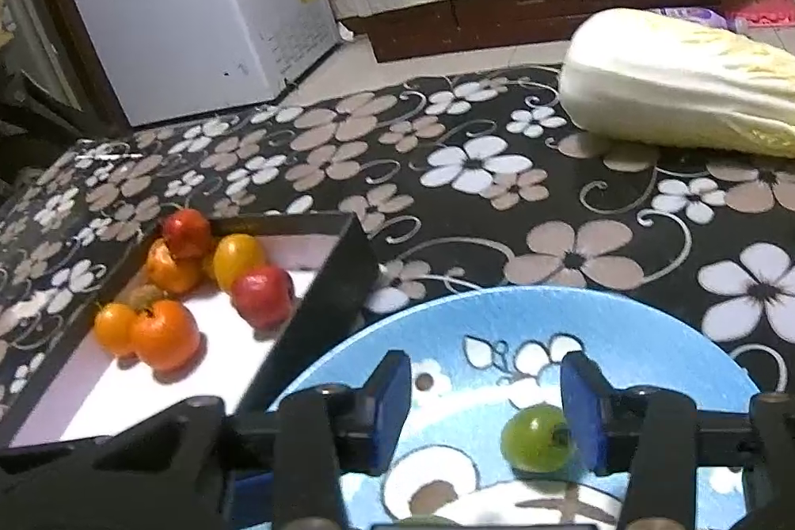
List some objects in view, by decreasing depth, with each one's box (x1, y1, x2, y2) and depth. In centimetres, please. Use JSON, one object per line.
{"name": "orange fruit", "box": [145, 238, 203, 296], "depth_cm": 34.6}
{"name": "red fruit", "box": [162, 208, 213, 260], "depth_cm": 33.4}
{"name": "orange fruit", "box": [212, 234, 266, 292], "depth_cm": 32.9}
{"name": "orange fruit", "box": [93, 302, 137, 358], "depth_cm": 30.6}
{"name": "red fruit", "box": [230, 265, 294, 330], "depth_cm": 30.1}
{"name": "orange fruit", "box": [131, 299, 202, 372], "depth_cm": 28.7}
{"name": "green fruit", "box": [500, 404, 572, 474], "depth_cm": 19.8}

